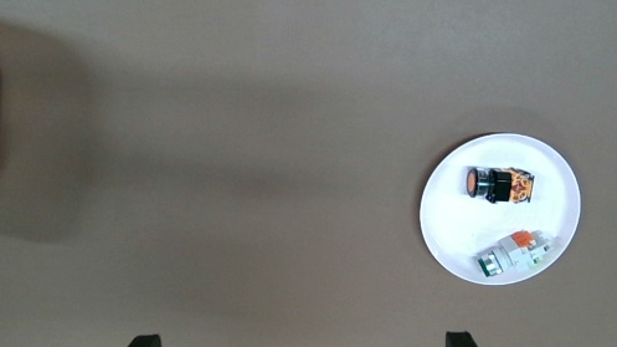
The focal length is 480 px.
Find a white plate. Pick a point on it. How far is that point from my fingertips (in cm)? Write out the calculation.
Where the fingertips would meet: at (304, 342), depth ~ 16.4 cm
White plate: at (461, 226), depth ~ 57.3 cm
Forward = object depth - fingertip depth = 57.3 - 16.4 = 40.9 cm
Right of the fingertips ~ 16.0 cm
Down from the fingertips ~ 1.1 cm
Total distance = sqrt(forward**2 + right**2 + down**2) = sqrt(40.9**2 + 16.0**2 + 1.1**2) = 43.9 cm
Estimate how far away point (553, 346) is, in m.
0.61
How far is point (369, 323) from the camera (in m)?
0.61
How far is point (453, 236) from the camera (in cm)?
57.6
